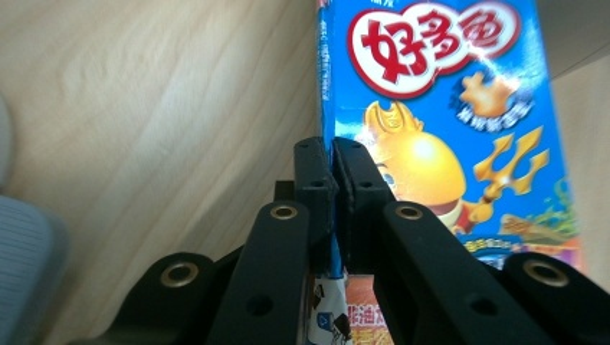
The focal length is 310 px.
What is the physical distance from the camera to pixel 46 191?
10.7cm

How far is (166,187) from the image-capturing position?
118mm

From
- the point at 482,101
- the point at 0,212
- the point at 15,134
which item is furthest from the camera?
the point at 482,101

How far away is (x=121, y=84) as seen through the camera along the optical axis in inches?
4.90

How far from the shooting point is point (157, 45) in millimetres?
134

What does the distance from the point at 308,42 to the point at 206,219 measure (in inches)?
3.90

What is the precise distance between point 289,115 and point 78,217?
8.9cm

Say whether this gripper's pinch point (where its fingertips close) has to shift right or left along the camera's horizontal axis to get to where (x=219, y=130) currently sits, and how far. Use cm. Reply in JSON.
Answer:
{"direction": "left", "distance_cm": 4.6}

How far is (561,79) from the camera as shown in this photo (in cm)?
20.2

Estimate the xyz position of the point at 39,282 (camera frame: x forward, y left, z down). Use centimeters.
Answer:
(7.9, 6.8, 2.8)

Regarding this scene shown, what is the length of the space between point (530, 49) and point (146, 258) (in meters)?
0.177

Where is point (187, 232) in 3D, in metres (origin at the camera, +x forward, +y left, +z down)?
(0.115, 0.043, 0.022)

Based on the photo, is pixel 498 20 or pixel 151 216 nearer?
pixel 151 216

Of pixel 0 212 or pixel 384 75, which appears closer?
pixel 0 212

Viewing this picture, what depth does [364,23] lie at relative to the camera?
0.461 ft

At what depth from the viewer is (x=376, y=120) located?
4.90 inches

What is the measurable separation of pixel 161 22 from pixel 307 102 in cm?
7.3

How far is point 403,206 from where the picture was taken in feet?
0.258

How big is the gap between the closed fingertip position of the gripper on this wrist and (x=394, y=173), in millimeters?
27

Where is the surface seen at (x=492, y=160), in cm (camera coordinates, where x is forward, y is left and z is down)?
(13.1, -7.9, -0.5)

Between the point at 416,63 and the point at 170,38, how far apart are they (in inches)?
4.30

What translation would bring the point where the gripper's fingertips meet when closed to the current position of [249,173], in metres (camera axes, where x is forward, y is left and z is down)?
(0.016, 0.033, -0.002)

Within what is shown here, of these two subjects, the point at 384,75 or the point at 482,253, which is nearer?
the point at 482,253

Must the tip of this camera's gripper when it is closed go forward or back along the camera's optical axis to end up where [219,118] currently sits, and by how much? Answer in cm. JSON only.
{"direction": "forward", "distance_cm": 2.0}

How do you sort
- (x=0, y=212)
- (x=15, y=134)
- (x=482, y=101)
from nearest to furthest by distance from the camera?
(x=0, y=212) < (x=15, y=134) < (x=482, y=101)

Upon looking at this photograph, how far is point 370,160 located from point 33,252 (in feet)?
0.304

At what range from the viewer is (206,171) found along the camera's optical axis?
12.3cm
